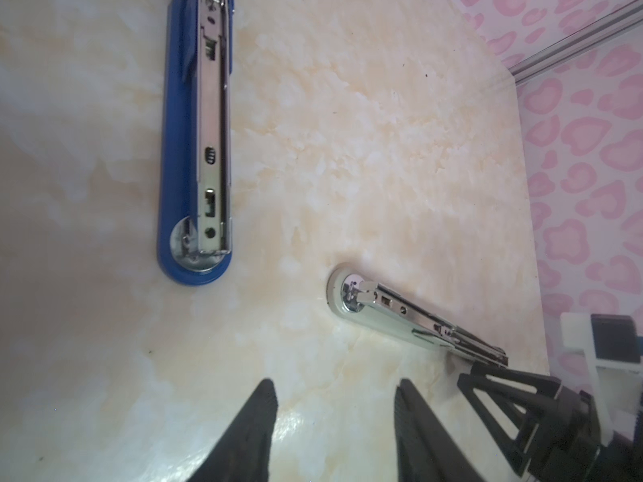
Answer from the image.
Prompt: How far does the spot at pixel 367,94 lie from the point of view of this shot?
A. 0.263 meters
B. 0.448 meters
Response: A. 0.263 meters

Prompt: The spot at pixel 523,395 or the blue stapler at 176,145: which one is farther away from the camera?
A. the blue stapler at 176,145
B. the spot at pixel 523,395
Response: B. the spot at pixel 523,395

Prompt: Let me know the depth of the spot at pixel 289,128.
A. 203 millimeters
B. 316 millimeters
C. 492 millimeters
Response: A. 203 millimeters

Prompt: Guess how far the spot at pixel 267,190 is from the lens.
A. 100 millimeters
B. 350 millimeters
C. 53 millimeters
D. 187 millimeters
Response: D. 187 millimeters

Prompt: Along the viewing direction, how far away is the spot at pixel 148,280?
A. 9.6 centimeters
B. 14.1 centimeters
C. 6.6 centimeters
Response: B. 14.1 centimeters

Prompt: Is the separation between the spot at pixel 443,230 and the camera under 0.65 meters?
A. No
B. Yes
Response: B. Yes

